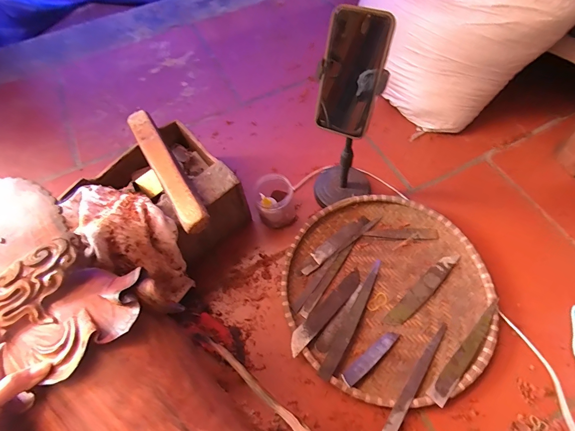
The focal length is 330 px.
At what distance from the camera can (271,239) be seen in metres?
0.635

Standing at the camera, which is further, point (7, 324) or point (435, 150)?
point (435, 150)

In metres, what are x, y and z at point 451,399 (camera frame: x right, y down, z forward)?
(0.237, 0.266, 0.475)

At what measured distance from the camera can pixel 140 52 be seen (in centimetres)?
92.7

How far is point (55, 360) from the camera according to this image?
324 mm

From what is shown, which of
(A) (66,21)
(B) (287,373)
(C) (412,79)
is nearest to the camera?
(B) (287,373)

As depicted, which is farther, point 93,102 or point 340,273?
point 93,102

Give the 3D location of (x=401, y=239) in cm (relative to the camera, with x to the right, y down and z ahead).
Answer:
(21.0, 4.5, 61.0)

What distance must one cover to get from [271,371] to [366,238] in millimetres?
284

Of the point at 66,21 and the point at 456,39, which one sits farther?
the point at 66,21

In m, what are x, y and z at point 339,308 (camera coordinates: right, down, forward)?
(0.086, 0.155, 0.549)

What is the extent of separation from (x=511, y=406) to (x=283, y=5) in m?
1.133

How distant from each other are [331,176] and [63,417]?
0.548m

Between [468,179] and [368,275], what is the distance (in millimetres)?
297

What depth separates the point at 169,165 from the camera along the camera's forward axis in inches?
20.62

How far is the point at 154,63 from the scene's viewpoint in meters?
0.901

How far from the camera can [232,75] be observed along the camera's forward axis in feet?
2.862

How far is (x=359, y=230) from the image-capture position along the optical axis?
0.616m

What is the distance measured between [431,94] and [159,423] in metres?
0.720

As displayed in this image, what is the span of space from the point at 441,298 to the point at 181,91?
0.776 meters

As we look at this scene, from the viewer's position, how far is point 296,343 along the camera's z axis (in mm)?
507

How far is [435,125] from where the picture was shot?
0.718m

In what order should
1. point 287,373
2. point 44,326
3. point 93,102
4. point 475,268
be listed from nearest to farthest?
1. point 44,326
2. point 287,373
3. point 475,268
4. point 93,102
